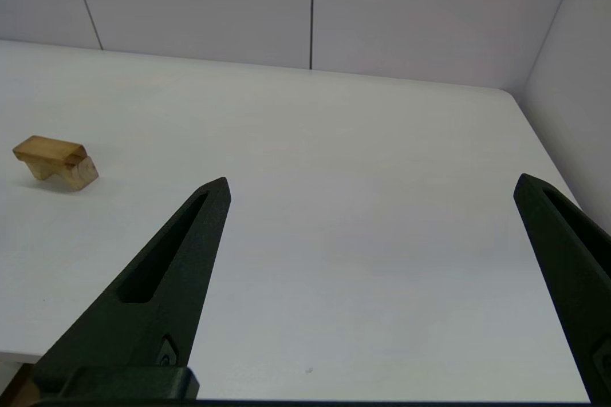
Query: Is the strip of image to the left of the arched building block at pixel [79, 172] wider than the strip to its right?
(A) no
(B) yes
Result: (A)
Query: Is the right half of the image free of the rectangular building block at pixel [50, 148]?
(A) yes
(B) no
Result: (A)
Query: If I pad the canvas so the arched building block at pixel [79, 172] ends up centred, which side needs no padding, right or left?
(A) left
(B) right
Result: (B)
